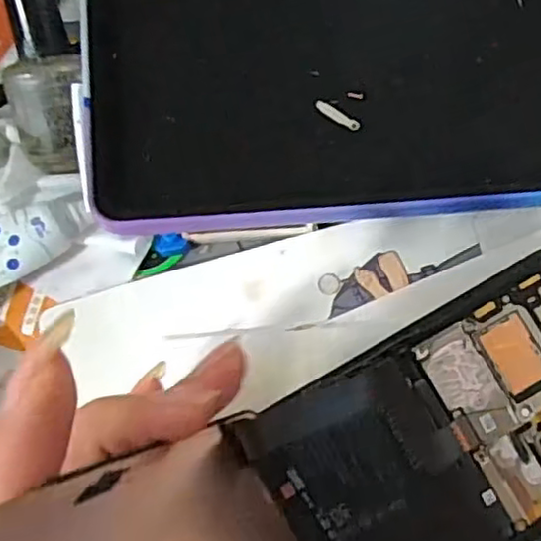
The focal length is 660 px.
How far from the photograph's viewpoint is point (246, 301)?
24.3 cm

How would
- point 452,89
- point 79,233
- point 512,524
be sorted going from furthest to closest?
1. point 79,233
2. point 452,89
3. point 512,524

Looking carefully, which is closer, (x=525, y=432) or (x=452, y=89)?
(x=525, y=432)

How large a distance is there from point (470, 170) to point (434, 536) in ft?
0.400

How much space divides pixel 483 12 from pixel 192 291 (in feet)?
0.486

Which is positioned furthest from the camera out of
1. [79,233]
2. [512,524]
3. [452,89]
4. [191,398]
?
[79,233]

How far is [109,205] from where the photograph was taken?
229 mm

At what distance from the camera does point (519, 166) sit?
220mm

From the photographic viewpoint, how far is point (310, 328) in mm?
239

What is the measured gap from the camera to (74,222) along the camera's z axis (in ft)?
0.825

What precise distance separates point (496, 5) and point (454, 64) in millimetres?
28

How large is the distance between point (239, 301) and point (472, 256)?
0.284 feet

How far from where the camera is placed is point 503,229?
23.4cm

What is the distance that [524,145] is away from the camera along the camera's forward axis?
8.70 inches

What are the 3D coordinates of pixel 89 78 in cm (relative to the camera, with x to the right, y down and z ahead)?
(-6.1, -6.6, 23.4)

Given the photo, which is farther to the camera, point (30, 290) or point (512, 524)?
point (30, 290)

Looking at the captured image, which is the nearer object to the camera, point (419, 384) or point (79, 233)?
point (419, 384)

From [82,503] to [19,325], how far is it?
0.462ft

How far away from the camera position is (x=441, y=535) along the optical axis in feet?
0.681

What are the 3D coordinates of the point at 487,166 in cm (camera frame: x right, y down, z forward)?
(7.7, -3.7, 22.4)

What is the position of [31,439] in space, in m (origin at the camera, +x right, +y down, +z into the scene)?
(-0.041, 0.029, 0.123)

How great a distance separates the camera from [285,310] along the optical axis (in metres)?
0.241

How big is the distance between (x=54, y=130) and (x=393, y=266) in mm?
132
